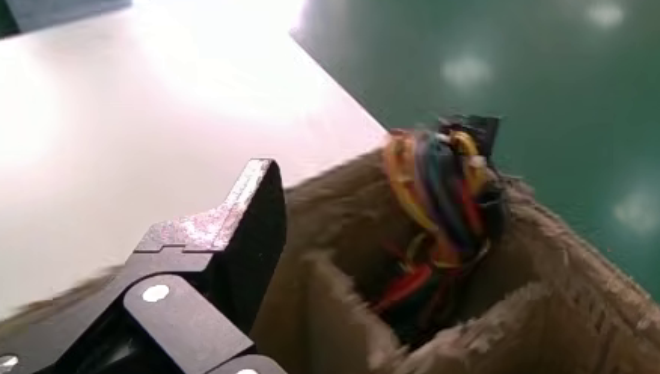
### Say which is more distant from the camera: the surface at (47, 127) or the surface at (529, 89). Reply in plain English.
The surface at (529, 89) is further.

### Say which is more distant from the camera: the surface at (534, 77) or the surface at (608, 288). Reply in plain English.
The surface at (534, 77) is further.

### Say which is more distant from the camera: the surface at (196, 15) or the box at (565, 350). Reply in plain English.
The surface at (196, 15) is further.

### Say which is more distant from the camera: the surface at (412, 33) or the surface at (80, 59). Reply in plain English.
The surface at (412, 33) is further.

### Distance from the box at (565, 350) to the surface at (80, 59) in cm? Reply in plain English.
Around 79.2 centimetres, point to point.

### Distance, the surface at (608, 288) to the surface at (412, 33) in cm? Reply in plain English.
~191.5 centimetres

